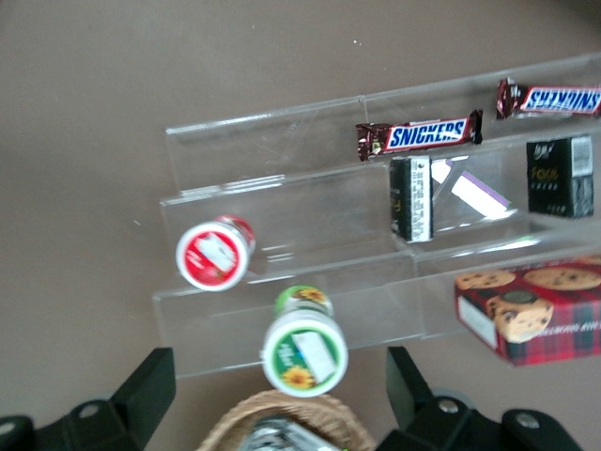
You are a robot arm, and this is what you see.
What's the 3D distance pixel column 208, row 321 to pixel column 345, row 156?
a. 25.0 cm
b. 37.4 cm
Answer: a. 25.0 cm
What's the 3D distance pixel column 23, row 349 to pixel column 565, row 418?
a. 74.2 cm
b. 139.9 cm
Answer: a. 74.2 cm
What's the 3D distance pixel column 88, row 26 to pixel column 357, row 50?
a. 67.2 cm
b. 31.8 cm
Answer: b. 31.8 cm
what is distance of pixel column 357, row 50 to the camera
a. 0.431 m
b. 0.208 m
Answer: a. 0.431 m
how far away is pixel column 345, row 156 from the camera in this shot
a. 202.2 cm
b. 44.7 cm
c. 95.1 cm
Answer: b. 44.7 cm
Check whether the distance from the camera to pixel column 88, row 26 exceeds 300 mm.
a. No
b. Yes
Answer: b. Yes
